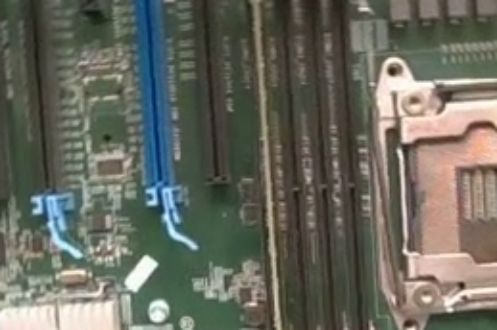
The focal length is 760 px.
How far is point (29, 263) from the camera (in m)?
0.28
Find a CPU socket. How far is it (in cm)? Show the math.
Position in the image: (478, 158)
Edges: (472, 80), (486, 308)
Span in pixels = √((486 - 472)² + (308 - 80)²) = 228 px
True span ≈ 8.3 cm
Depth = focal length · true span / span in pixels = 760 · 8.3 / 228 = 27.7 cm
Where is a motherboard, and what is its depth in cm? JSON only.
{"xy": [317, 167], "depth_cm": 27.7}
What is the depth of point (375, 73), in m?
0.28
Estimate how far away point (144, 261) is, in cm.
28.1
